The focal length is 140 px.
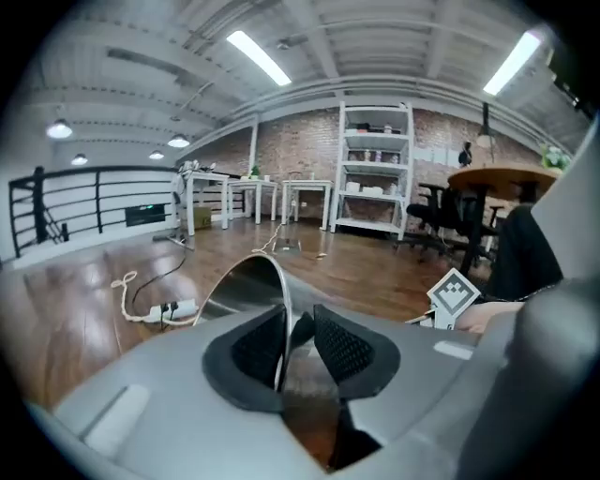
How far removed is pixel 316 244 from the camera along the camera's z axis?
144.3cm

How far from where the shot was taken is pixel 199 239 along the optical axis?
1.35 metres

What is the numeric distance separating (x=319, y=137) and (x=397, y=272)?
2.67 meters

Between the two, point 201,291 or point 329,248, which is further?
point 329,248

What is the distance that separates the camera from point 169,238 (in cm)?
126.5

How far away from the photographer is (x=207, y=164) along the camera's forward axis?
12.796 feet

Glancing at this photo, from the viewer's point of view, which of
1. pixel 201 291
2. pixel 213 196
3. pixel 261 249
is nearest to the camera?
pixel 201 291

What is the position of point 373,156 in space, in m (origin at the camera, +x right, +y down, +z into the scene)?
(1.274, -1.384, 2.074)

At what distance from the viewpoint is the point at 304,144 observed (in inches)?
100.26

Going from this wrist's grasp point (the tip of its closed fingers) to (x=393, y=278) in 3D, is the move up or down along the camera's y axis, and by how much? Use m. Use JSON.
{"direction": "down", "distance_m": 0.221}

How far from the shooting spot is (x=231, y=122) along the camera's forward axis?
324.3cm

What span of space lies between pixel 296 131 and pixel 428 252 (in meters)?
3.10

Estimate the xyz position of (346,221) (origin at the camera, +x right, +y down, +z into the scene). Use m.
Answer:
(0.666, -0.211, 1.935)

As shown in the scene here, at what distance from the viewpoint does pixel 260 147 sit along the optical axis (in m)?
2.98

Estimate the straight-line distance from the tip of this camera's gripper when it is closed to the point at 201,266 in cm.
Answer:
97.4

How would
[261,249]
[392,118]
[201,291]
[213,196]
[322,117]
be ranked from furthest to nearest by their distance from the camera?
[213,196] → [322,117] → [392,118] → [261,249] → [201,291]

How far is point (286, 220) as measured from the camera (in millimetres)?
2629

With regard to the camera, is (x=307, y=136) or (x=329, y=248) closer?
(x=329, y=248)

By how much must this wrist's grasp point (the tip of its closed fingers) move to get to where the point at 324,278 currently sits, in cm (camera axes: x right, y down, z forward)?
(14.3, 19.6, 69.7)

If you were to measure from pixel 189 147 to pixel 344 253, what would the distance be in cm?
647.5

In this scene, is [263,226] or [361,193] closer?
[361,193]

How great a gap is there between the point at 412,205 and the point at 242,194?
3304 millimetres

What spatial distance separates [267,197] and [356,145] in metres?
2.13

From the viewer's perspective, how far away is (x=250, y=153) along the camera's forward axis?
2968mm

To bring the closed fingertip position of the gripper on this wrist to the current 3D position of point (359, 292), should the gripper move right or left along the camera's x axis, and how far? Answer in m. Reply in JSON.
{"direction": "right", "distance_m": 0.308}

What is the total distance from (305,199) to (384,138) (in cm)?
172.8

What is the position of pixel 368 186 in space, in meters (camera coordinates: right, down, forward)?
(1.197, -0.871, 2.216)
